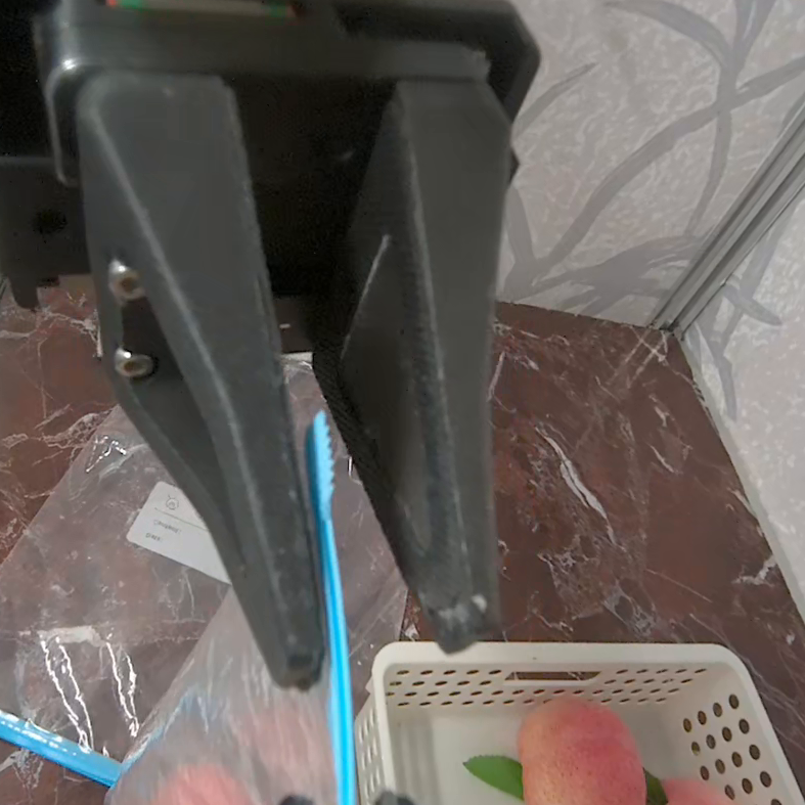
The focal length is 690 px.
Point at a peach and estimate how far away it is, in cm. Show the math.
Location: (584, 787)
Edge pixels: (522, 779), (640, 765)
Apparent size = sqrt((640 - 522)**2 + (779 - 765)**2) = 119 px
Actual size ~ 6.8 cm
Depth = focal length * actual size / apparent size = 690 * 6.8 / 119 = 39.4 cm
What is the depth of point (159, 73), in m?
0.10
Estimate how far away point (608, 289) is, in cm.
81.8
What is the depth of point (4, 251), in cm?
13.3
